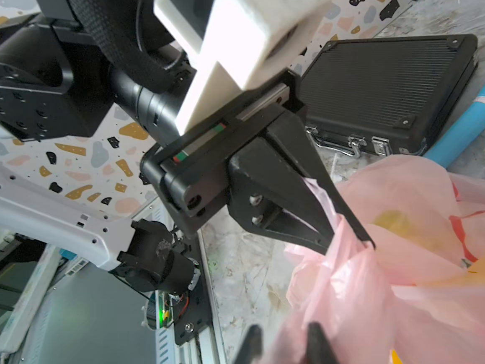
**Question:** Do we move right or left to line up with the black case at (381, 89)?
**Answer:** right

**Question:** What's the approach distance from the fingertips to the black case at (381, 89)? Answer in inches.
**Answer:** 16.0

